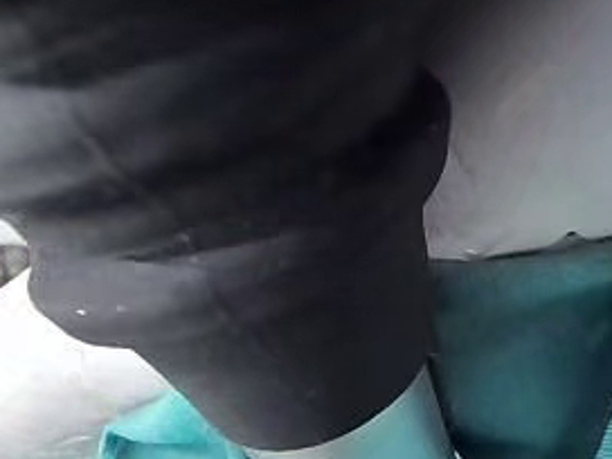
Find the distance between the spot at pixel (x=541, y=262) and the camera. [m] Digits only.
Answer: 0.081
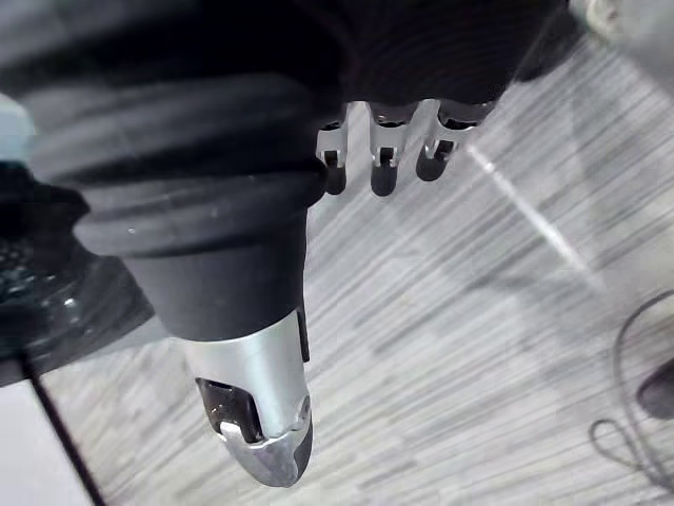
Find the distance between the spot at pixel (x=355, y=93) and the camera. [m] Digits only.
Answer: 0.073
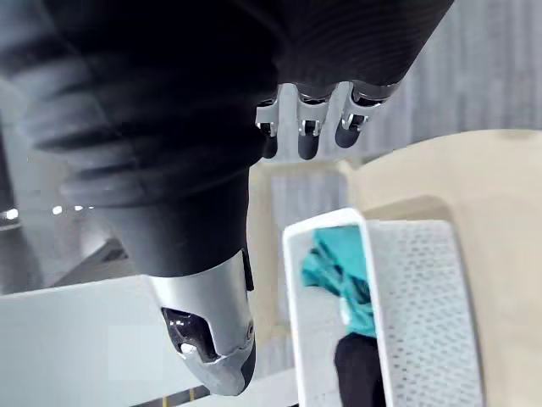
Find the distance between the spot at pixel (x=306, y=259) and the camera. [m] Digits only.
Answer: 0.428
